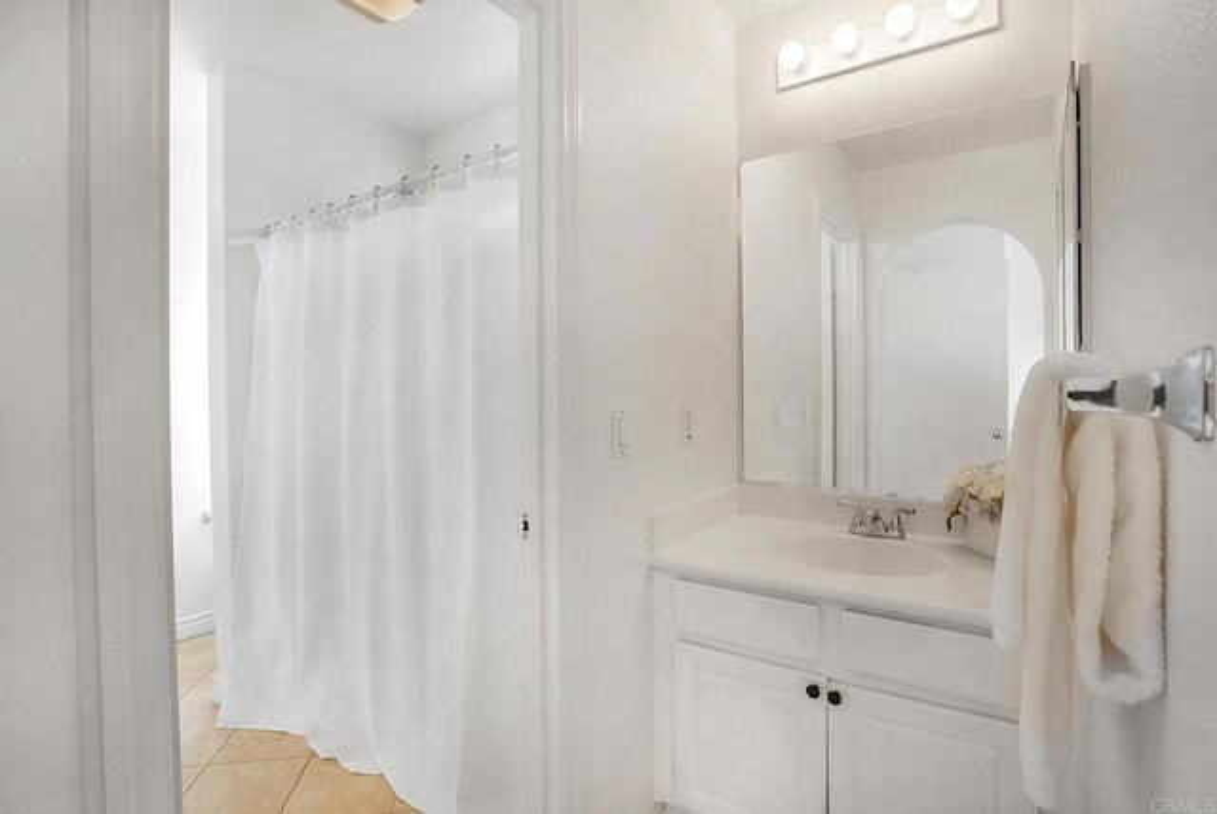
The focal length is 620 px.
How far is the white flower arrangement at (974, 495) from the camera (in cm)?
163.5
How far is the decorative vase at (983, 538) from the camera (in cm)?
161.7
